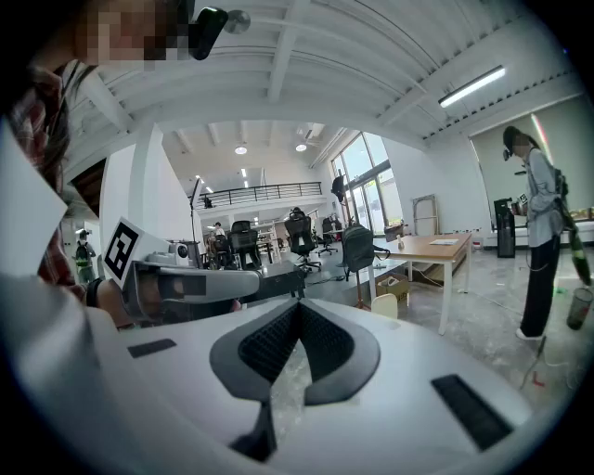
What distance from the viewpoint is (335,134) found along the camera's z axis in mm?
5119

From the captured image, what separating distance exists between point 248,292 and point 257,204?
716.5cm

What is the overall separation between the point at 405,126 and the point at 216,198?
7.784m

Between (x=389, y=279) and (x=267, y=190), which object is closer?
(x=389, y=279)

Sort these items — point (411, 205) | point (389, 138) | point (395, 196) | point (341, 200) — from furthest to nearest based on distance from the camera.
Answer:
point (395, 196)
point (411, 205)
point (389, 138)
point (341, 200)

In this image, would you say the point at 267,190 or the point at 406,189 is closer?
the point at 406,189

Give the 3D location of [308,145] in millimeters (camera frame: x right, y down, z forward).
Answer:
(507, -4620, 6717)

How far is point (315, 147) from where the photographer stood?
6794 millimetres

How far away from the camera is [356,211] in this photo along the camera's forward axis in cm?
614.2

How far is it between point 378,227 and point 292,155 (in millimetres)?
5698

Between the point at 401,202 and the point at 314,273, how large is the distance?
3.498 metres

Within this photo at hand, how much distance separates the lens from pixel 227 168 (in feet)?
19.948

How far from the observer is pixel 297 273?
0.999 metres

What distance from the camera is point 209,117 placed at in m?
1.284

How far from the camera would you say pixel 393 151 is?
3.469 metres

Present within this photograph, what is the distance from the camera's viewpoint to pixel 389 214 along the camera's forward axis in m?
4.605

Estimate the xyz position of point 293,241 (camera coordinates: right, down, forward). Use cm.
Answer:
(-10.4, 18.6, 276.0)

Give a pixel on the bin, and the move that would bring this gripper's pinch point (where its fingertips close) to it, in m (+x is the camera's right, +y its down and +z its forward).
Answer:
[383, 306], offset (0.574, 0.446, 0.683)
